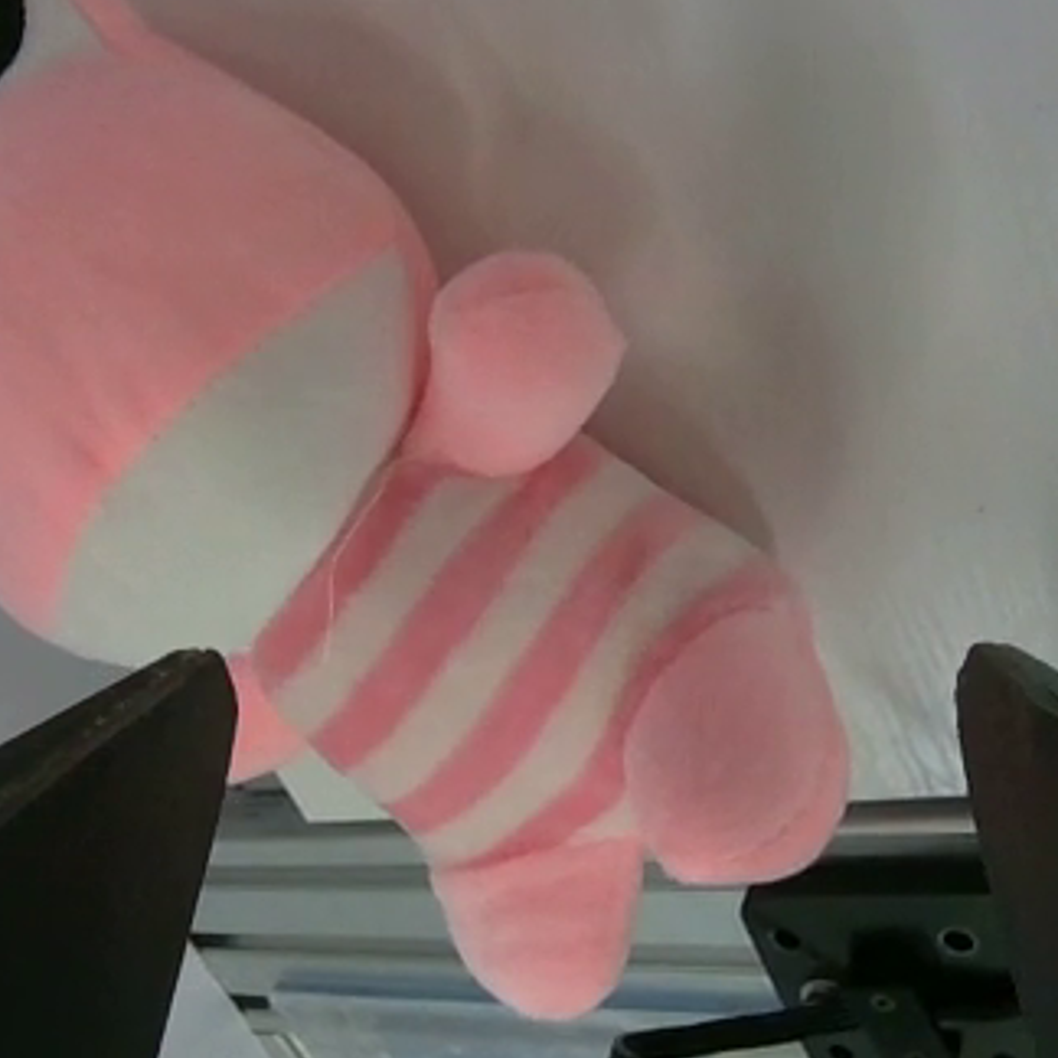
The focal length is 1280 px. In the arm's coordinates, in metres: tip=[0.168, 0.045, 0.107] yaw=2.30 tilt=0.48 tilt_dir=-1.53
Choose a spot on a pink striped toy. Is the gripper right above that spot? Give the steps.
Pink striped toy: at (213, 419)
Going straight down, the gripper lands at: (799, 350)
Offset right in the picture ≈ -0.066 m
Offset up in the picture ≈ 0.012 m, after correcting for the viewing angle (in raw pixels, the point is below the landing spot)
Picture right, in the arm's axes = (cos(yaw), sin(yaw)) = (cos(2.30), sin(2.30)) = (-0.666, 0.746)
Picture up, in the arm's axes = (-sin(yaw), cos(yaw)) = (-0.746, -0.666)
Move = offset right · picture right + offset up · picture up = -0.066 · (-0.666, 0.746) + 0.012 · (-0.746, -0.666) = (0.035, -0.057) m
Target = tip + move = (0.168, 0.045) + (0.035, -0.057) = (0.203, -0.012) m
Distance to move = √(0.035² + (-0.057)²) = 0.067 m
Lined up (within 0.02 m)? 0.067 ≥ 0.02, so no
